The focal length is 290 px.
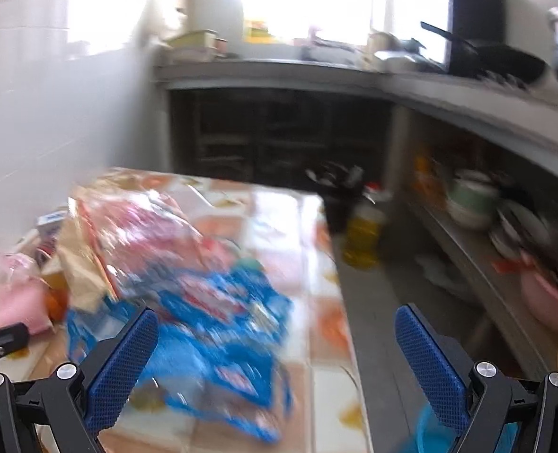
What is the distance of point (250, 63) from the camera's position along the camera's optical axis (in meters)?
1.048

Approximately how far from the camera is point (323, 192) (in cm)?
131.6

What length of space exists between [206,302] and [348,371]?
16.7 cm

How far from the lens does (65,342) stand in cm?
25.0

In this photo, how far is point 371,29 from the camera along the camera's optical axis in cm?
140.4

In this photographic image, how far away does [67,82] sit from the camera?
0.544m

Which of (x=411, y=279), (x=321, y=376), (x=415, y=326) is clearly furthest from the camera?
(x=411, y=279)

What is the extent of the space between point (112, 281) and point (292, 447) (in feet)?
0.685

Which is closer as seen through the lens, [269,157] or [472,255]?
[472,255]

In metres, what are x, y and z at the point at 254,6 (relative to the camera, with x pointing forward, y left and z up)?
(1.391, 0.145, 1.334)

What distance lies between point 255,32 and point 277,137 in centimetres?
70.8

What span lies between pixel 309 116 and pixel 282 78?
37.7cm

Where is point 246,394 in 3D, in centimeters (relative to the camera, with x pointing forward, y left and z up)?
(21.5, 2.7, -14.1)

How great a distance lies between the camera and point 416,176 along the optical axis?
0.974 m

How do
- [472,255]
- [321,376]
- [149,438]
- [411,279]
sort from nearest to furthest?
[149,438] → [321,376] → [472,255] → [411,279]

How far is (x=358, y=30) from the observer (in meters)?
1.480

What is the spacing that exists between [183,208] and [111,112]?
564 mm

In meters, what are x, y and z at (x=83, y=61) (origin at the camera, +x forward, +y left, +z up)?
(0.586, 0.551, 0.471)

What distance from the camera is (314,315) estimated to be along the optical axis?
31.9 cm

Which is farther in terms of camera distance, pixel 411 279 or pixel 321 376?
pixel 411 279

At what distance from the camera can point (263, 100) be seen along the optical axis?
1.291m

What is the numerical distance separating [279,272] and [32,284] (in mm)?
346

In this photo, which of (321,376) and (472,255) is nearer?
(321,376)
